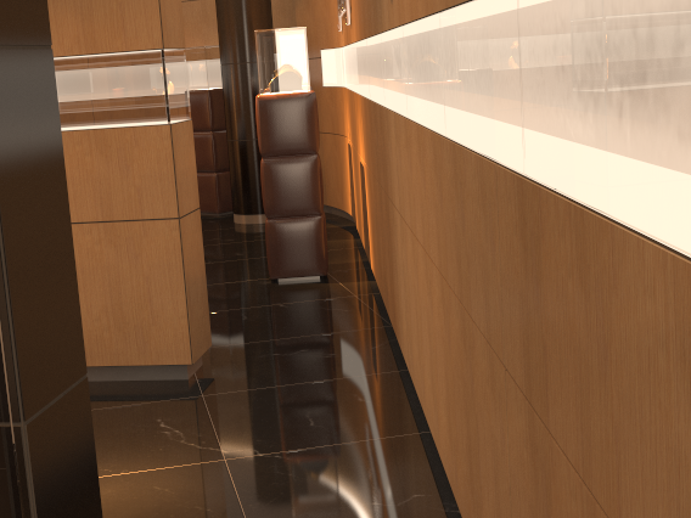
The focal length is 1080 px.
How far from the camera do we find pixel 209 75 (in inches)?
491

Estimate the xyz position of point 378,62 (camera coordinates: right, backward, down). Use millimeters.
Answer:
(191, -6184, -1128)

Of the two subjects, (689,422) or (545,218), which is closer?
(689,422)

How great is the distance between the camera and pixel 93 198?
5.92 m

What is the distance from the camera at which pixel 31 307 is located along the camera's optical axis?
8.44 feet

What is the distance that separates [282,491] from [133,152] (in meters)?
2.27

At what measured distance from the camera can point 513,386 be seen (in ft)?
8.59

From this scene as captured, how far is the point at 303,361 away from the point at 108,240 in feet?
4.37

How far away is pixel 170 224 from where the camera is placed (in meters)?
5.89

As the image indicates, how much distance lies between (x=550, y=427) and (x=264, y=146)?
20.9 ft

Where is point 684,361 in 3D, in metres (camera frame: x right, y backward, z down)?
(0.43, -1.40, 0.13)

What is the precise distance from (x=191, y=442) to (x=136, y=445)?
0.85 ft

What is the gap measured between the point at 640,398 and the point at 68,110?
479 centimetres

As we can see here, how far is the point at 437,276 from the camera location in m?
4.04

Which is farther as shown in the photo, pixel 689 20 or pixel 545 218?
pixel 545 218

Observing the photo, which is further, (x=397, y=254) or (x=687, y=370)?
(x=397, y=254)

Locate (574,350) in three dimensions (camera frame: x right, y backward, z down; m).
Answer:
(0.41, -1.98, 0.17)

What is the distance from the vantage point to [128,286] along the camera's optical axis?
19.6ft

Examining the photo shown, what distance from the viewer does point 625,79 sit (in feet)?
5.12

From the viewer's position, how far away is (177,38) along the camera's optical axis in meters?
5.94

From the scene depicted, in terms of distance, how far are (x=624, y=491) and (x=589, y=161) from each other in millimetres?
533

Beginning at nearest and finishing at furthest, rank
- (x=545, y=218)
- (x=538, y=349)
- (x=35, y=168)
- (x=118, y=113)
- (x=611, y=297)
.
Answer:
(x=611, y=297) < (x=545, y=218) < (x=538, y=349) < (x=35, y=168) < (x=118, y=113)

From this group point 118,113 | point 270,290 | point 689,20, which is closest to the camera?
point 689,20
